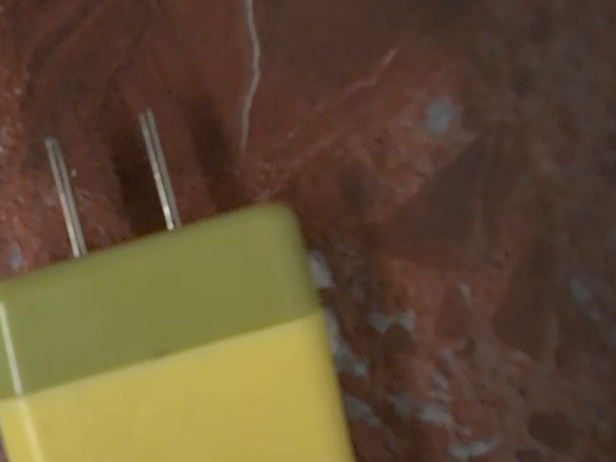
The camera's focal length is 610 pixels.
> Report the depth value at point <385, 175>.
10.5 cm
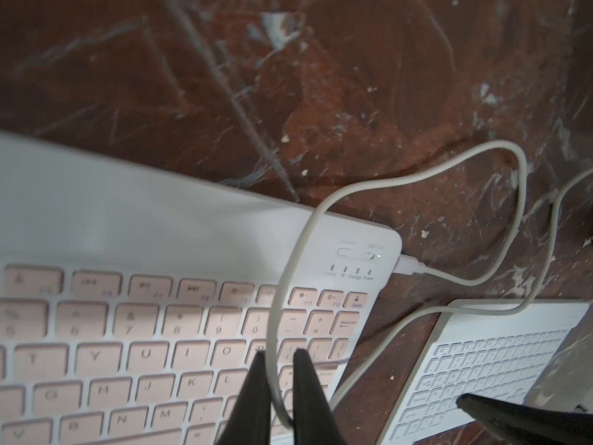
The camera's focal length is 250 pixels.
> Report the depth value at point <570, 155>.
18.2 cm
